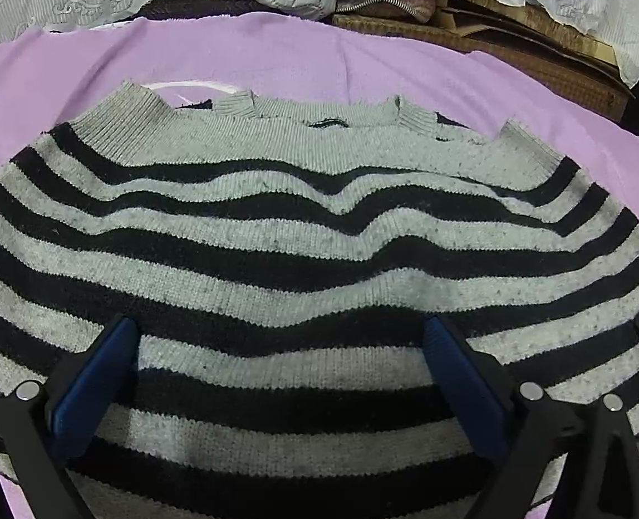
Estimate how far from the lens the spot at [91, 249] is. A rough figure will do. 114 mm
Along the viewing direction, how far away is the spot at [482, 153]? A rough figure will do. 206 mm
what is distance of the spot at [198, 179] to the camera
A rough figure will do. 153 mm
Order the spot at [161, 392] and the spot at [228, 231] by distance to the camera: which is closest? the spot at [161, 392]
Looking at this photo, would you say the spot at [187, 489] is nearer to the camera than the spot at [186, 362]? yep
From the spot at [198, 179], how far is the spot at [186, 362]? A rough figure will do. 92 mm
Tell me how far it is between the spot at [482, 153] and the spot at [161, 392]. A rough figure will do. 225 mm
